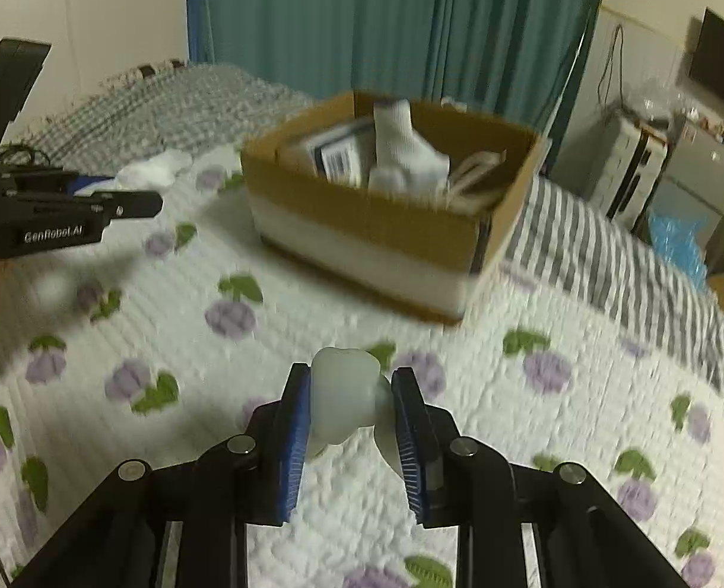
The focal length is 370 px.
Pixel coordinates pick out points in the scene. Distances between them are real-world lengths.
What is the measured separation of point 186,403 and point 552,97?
215.7cm

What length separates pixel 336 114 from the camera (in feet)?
1.211

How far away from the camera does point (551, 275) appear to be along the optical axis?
0.344m

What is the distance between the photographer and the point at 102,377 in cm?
23.9

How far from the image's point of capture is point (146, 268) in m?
0.331

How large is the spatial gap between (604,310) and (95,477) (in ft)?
1.545

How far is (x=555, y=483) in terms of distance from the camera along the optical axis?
6.3 cm

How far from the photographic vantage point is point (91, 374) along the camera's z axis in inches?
9.37

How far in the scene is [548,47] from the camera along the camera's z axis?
147.6 cm

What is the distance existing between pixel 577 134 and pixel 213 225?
2.014 m

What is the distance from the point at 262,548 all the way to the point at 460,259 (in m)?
0.223

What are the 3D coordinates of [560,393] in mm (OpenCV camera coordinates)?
(162, 82, 261)

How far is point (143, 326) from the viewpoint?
28.4 centimetres

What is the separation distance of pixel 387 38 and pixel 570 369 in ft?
5.847

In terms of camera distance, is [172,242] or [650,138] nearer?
[172,242]

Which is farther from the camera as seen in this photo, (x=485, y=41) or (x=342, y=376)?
(x=485, y=41)

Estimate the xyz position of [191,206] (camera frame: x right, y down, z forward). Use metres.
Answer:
(-0.198, -0.101, 0.386)

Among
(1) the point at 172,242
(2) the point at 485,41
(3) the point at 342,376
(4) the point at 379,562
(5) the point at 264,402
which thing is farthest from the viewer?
(2) the point at 485,41

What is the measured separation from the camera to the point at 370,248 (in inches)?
10.49

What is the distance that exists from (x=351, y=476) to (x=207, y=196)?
34.1 centimetres

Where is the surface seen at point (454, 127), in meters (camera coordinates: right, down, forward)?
(0.099, -0.173, 0.348)

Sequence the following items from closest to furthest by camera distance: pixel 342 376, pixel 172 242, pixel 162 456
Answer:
pixel 342 376 < pixel 162 456 < pixel 172 242

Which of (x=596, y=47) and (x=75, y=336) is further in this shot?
(x=596, y=47)
